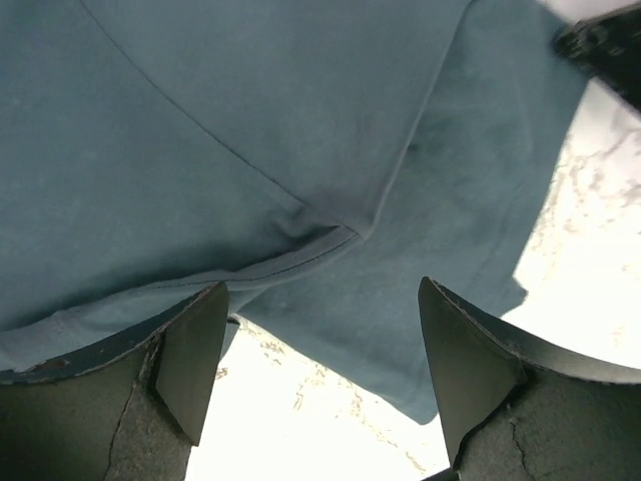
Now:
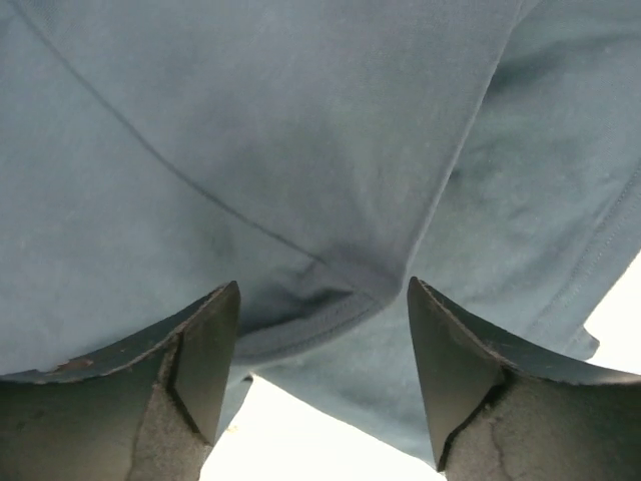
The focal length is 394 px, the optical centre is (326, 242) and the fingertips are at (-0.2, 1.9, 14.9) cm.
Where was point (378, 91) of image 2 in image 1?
[359, 64]
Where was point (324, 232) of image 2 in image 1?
[312, 179]
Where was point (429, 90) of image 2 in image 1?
[398, 67]
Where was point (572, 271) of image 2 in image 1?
[503, 230]
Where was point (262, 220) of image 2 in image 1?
[262, 165]
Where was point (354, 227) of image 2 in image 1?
[338, 175]
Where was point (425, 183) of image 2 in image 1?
[394, 140]
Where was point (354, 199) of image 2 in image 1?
[338, 152]
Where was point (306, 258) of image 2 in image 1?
[298, 202]
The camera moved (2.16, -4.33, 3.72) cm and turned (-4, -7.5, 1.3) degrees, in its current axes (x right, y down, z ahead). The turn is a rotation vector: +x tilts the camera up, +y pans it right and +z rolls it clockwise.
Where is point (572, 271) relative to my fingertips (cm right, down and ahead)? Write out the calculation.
Same point in image 1: (503, 230)
Lens distortion: small
Without the rotation = (503, 230) rotated by (4, 7.5, -1.3) degrees = (570, 196)
Disparity in y = 196 - 271 = -75 px
Pixels from centre = 196 - 242 = -46 px
Depth = (focal length * move down - pixels from centre * move ahead) / disparity = (394 * (-4.33) - (-46) * 3.72) / (-75) = (-1706.02 - (-171.12)) / (-75) = -1534.9 / (-75) = 20.5 cm
Right of the camera ~ 13.0 cm
Down from the camera ~ 1.5 cm
Offset = (right, down, depth) - fingertips = (13.0, 1.5, 20.5) - (-0.2, 1.9, 14.9) = (13.2, -0.4, 5.6) cm
If I closed now, would that point be between the fingertips? no
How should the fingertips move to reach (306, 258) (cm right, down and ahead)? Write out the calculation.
Same point in image 1: (298, 202)
Lens distortion: small
Without the rotation = (298, 202) rotated by (4, 7.5, -1.3) degrees = (348, 174)
Disparity in y = 174 - 258 = -84 px
Pixels from centre = 174 - 242 = -68 px
Depth = (focal length * move down - pixels from centre * move ahead) / disparity = (394 * (-4.33) - (-68) * 3.72) / (-84) = (-1706.02 - (-252.96)) / (-84) = -1453.06 / (-84) = 17.3 cm
Right of the camera = (x - centre x) * depth / focal length = (306 - 326) * 17.3 / 394 = -0.9 cm
Down from the camera = (y - centre y) * depth / focal length = (258 - 242) * 17.3 / 394 = 0.7 cm
Offset = (right, down, depth) - fingertips = (-0.9, 0.7, 17.3) - (-0.2, 1.9, 14.9) = (-0.7, -1.2, 2.4) cm
If I closed now, would that point be between the fingertips? no
